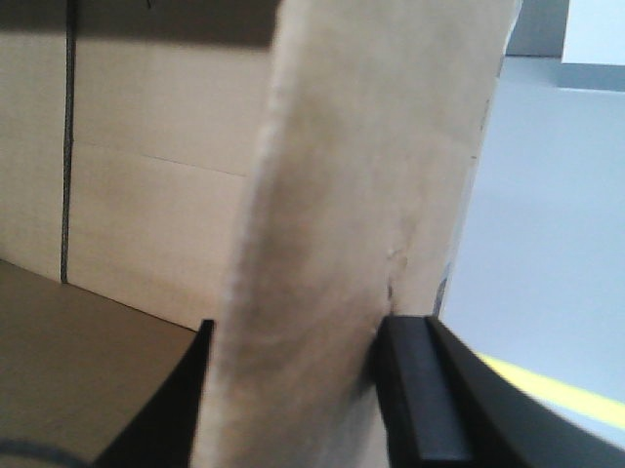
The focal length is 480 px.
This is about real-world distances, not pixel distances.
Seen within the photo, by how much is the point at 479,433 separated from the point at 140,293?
351 millimetres

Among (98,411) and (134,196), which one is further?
(134,196)

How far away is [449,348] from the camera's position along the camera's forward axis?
91mm

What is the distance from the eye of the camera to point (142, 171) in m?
0.374

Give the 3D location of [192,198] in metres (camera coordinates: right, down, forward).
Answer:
(-0.088, -0.015, 0.358)

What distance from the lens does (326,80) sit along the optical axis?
6.9cm

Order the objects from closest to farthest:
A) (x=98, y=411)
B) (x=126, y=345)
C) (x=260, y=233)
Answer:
(x=260, y=233), (x=98, y=411), (x=126, y=345)

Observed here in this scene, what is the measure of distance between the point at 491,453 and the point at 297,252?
0.038 metres

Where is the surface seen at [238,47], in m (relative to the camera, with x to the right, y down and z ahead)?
(-0.050, -0.117, 0.331)

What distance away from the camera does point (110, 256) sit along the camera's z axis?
0.392 meters

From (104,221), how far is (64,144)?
7.1 centimetres

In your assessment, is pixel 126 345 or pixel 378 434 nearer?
pixel 378 434

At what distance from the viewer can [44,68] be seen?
0.393 metres

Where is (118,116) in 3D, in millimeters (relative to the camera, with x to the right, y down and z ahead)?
(-150, -79, 376)

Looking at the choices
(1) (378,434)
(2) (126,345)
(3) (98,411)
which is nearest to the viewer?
(1) (378,434)

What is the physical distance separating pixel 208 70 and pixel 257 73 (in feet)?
0.133

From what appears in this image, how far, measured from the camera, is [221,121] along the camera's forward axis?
34.1cm

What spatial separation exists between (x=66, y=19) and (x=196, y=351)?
0.377 m

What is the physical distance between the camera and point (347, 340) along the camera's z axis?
9.1cm

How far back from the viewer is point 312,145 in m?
0.069

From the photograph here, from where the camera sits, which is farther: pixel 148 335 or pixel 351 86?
pixel 148 335

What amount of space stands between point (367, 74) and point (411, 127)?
31mm

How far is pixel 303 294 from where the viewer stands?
0.072 meters
